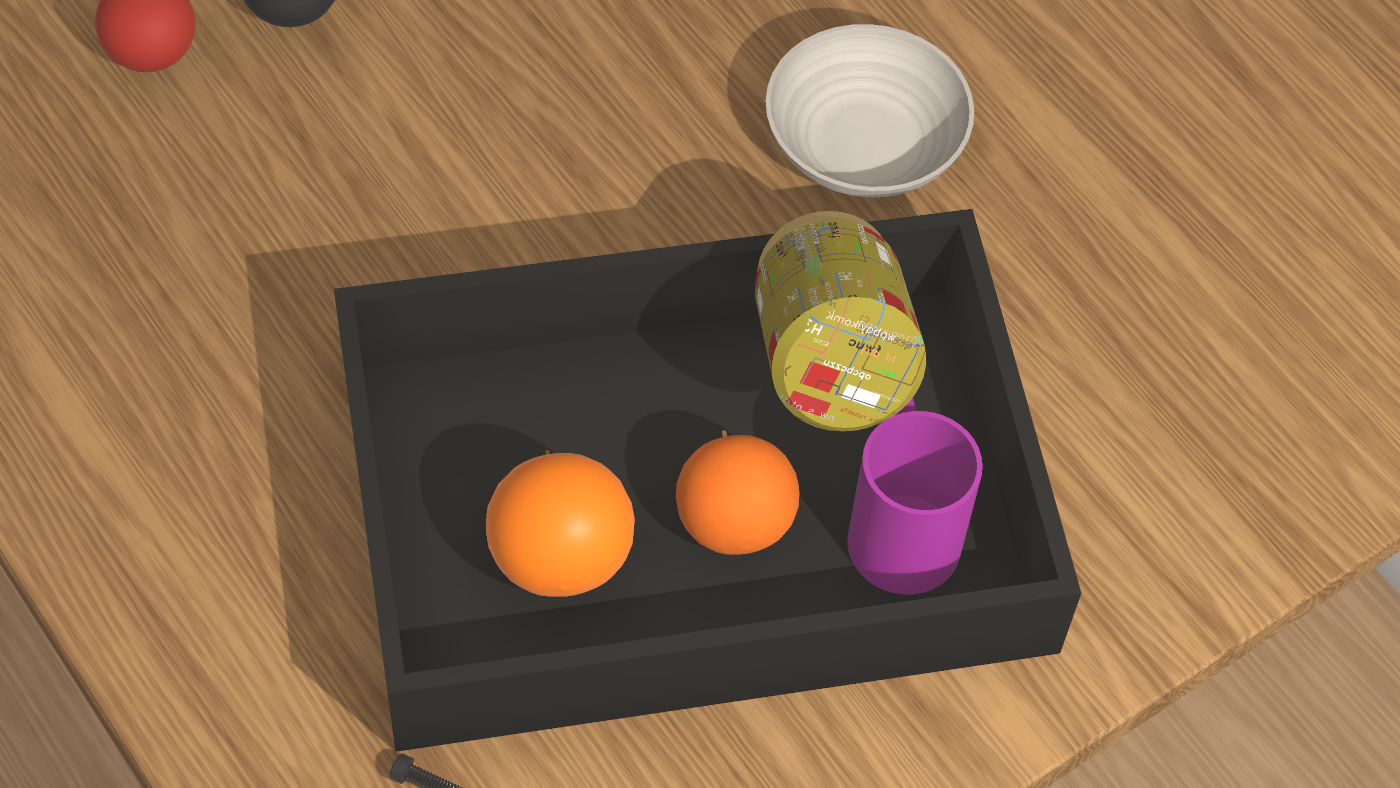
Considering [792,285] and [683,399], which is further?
[683,399]

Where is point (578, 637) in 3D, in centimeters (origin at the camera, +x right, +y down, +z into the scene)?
(-6.9, 13.8, 152.9)

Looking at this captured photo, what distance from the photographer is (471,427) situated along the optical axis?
62.91 inches

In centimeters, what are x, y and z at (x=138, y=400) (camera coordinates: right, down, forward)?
(-33.3, 0.4, 160.1)

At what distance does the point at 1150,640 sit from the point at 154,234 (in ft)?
2.136

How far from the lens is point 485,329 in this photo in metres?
1.605

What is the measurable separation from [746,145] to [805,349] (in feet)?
0.933

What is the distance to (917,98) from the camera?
68.18 inches

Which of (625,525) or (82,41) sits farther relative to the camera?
(82,41)

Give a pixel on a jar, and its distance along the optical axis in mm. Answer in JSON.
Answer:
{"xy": [838, 322], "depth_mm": 1462}

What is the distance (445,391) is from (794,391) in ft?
0.789

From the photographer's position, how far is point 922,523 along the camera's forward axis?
4.855 ft

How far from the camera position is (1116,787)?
2201 millimetres

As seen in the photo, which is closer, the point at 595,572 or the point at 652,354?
the point at 595,572

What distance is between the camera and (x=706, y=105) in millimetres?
1734

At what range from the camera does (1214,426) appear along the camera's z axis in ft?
5.327

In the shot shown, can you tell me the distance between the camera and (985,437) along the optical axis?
5.273ft

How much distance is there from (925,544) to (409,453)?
31.2 centimetres
